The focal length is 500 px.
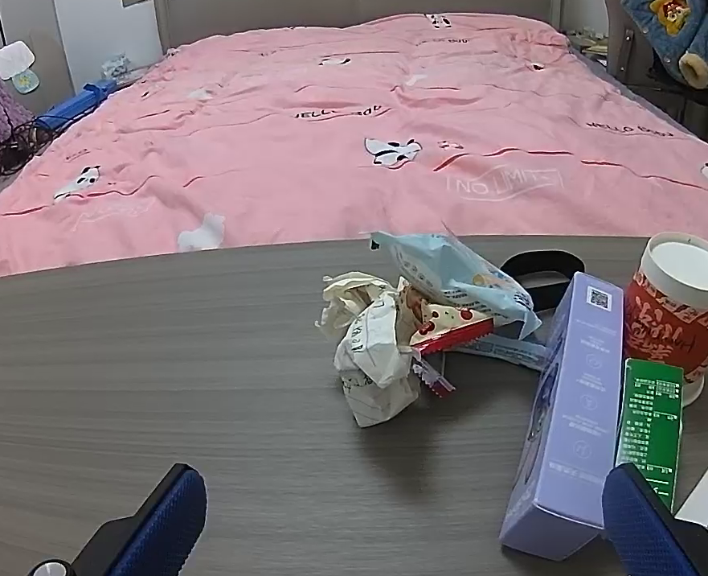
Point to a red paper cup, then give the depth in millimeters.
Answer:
[680,311], 203 millimeters

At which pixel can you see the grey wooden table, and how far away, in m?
(81, 408), 0.280 m

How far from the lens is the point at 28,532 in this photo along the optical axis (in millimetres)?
211

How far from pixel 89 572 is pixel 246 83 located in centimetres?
128.9

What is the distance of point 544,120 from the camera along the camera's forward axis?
2.211ft

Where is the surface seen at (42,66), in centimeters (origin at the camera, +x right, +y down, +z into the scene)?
(-139.0, -101.4, 171.8)

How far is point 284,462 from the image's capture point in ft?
0.78

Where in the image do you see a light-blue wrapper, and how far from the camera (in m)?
(455, 279), 0.251 m

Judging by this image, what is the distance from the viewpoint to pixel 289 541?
8.01 inches

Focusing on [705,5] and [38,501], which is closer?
[38,501]

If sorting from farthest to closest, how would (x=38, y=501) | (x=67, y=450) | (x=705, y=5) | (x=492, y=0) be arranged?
(x=492, y=0)
(x=705, y=5)
(x=67, y=450)
(x=38, y=501)

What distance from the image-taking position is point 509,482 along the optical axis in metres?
0.21

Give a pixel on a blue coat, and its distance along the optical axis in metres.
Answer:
(692, 22), 1.083 metres

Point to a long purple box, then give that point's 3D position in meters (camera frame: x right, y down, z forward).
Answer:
[567, 424], at (0.087, 0.055, 0.183)

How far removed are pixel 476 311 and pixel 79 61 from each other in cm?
288.0

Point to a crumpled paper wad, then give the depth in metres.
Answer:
[374, 351], 0.198 metres

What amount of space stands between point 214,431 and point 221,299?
116 mm

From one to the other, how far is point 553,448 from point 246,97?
1.07m

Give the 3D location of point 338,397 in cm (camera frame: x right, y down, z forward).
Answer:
(-0.9, 6.0, 26.9)

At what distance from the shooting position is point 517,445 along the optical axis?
0.23 meters

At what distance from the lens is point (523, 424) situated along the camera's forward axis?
24.0 cm

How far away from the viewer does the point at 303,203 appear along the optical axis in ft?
1.87

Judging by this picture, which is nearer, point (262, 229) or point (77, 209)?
point (262, 229)
